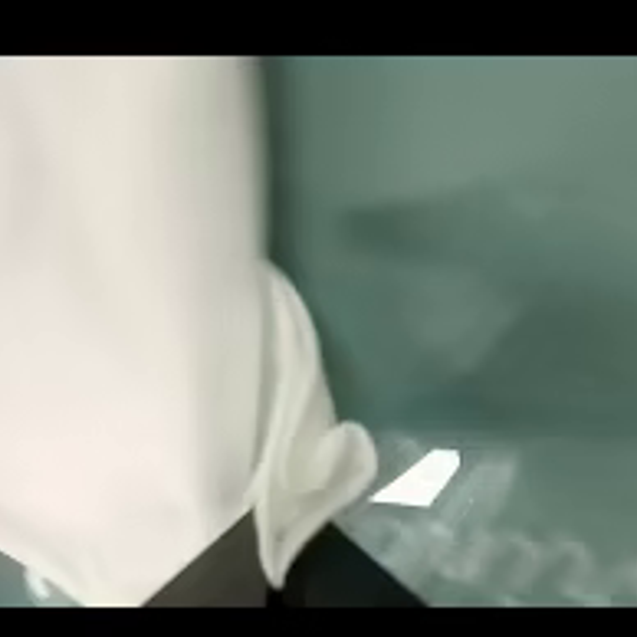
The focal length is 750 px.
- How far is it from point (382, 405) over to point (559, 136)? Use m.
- 0.071m
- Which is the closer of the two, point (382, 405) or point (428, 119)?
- point (428, 119)
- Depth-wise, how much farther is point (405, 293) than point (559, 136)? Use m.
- 0.032m
